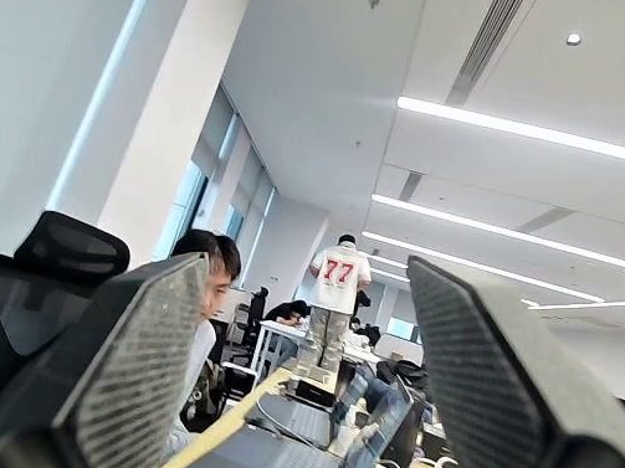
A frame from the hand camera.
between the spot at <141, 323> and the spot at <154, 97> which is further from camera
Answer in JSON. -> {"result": "spot at <154, 97>"}
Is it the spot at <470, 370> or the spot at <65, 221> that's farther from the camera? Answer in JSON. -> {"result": "spot at <65, 221>"}
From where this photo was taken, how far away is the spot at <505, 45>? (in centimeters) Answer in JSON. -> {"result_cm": 213.9}
